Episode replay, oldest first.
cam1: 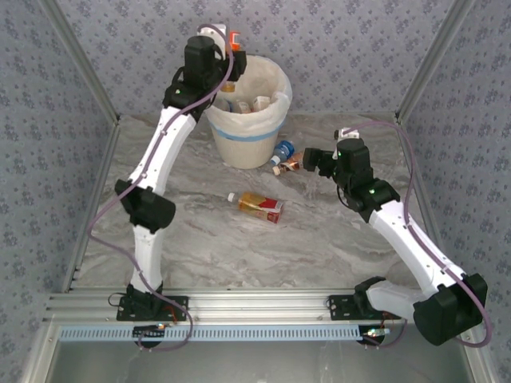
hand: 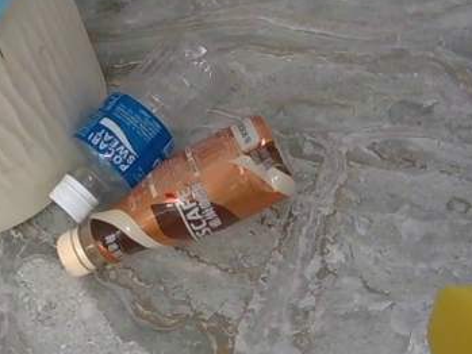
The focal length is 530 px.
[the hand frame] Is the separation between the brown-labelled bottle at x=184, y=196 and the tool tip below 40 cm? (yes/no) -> yes
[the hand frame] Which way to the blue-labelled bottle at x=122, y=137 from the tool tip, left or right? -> left
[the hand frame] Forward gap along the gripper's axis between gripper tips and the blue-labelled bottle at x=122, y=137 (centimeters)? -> 25.1 cm
